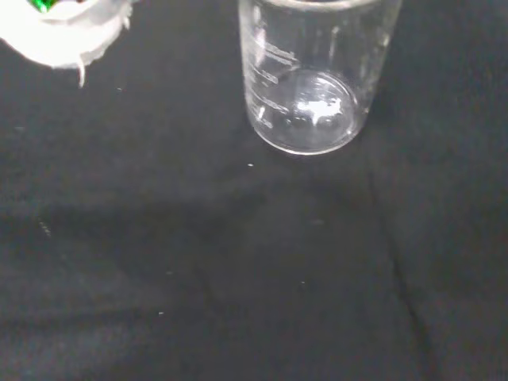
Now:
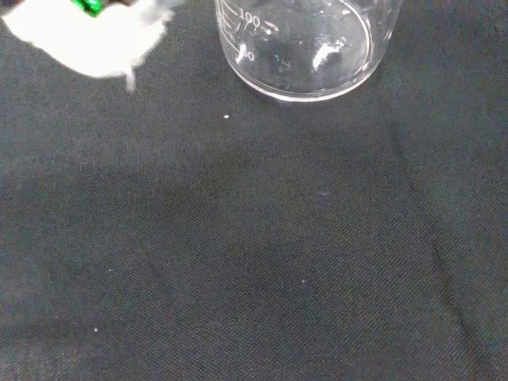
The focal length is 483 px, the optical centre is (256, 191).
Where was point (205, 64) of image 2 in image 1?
[235, 126]
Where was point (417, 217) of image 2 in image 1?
[384, 239]
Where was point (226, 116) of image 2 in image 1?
[250, 164]
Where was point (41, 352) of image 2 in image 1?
[125, 326]
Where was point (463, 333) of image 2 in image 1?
[412, 320]
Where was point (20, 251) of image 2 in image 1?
[108, 258]
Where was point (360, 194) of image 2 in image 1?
[345, 222]
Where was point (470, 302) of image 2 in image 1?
[418, 299]
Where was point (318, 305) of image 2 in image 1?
[313, 299]
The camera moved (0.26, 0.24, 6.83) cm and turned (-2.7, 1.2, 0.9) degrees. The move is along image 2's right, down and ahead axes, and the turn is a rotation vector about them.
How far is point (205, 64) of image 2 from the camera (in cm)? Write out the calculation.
Match in image 1: (235, 126)
Lens distortion: small
With the camera's turn undone = (235, 126) rotated by (2.7, -1.2, -0.9) degrees = (223, 103)
Parallax in y = 103 − 64 = 39 px
Pixels from centre = 103 − 191 = -88 px
Depth = (focal length × move down − pixels from centre × move ahead) / parallax = (483 × 0.24 − (-88) × 6.83) / 39 = (115.92 − (-601.04)) / 39 = 716.96 / 39 = 18.4 cm
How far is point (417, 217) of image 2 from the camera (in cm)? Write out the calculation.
Match in image 1: (384, 239)
Lens distortion: small
With the camera's turn undone = (384, 239) rotated by (2.7, -1.2, -0.9) degrees = (373, 214)
Parallax in x = 373 − 417 = -44 px
Pixels from centre = 373 − 256 = 117 px
Depth = (focal length × move right − pixels from centre × move ahead) / parallax = (483 × 0.26 − 117 × 6.83) / (-44) = (125.58 − 799.11) / (-44) = -673.53 / (-44) = 15.3 cm
